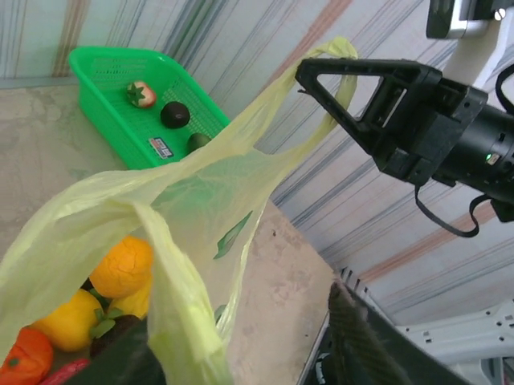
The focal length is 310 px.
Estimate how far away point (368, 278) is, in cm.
81.7
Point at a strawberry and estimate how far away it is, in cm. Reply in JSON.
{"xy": [140, 94], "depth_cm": 66.2}
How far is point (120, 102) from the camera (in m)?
0.668
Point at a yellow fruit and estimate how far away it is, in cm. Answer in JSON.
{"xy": [68, 321], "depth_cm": 33.8}
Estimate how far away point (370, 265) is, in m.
0.801
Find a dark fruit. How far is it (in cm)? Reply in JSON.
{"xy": [174, 115], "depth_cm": 68.3}
